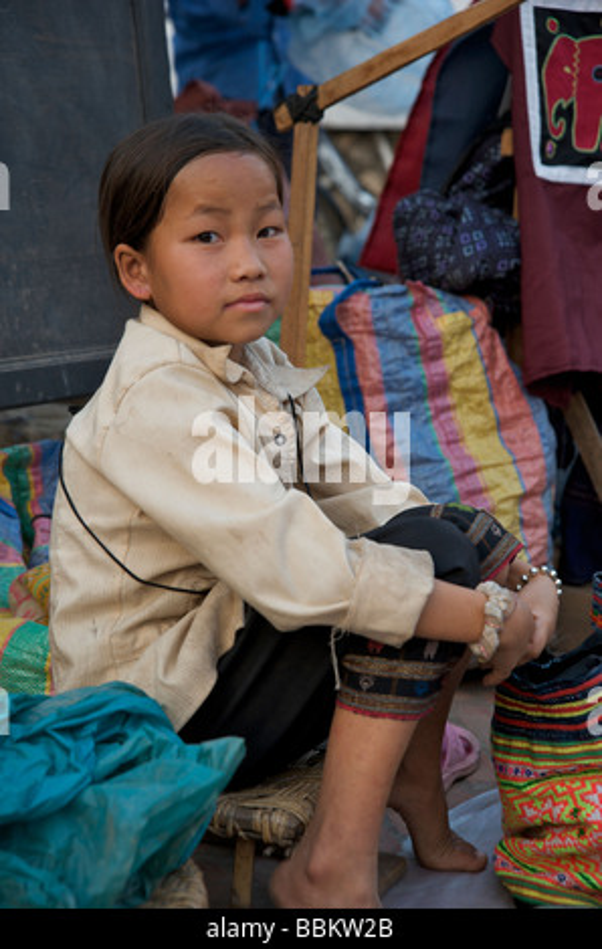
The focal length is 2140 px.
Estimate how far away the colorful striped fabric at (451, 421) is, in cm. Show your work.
Endpoints: (365, 280), (537, 564)
Real size ≈ 36.9 cm
Apparent size = √((537 - 365)² + (564 - 280)²) = 332 px
Distance from the camera = focal length · real size / apparent size = 2140 · 36.9 / 332 = 237.8 cm
